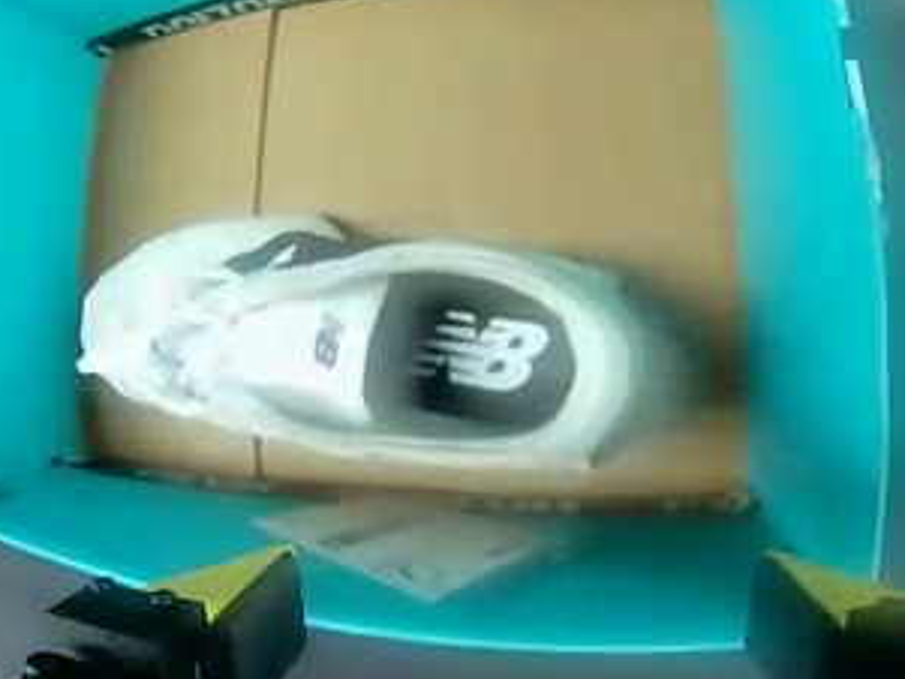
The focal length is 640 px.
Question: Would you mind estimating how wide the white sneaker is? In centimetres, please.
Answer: 7.9

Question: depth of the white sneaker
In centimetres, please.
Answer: 25.4

